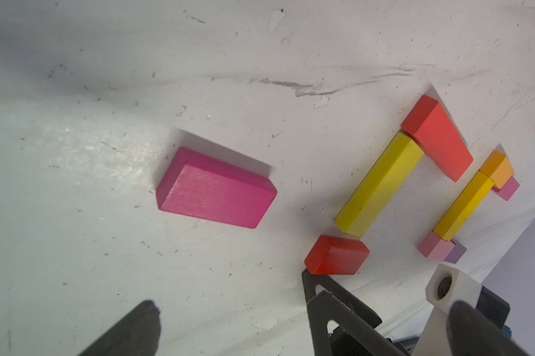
Operator: what depth is the small red block at (336, 255) at
Give it in cm.
Robot: 25.0 centimetres
Operator: Between the magenta block at (215, 189) and the long yellow block at (378, 182), which lies closer to the gripper fingers?
Robot: The magenta block
Operator: State the lateral offset of the small red block at (336, 255) with respect to the gripper tips. Give it in cm.
Robot: Right by 2.6 centimetres
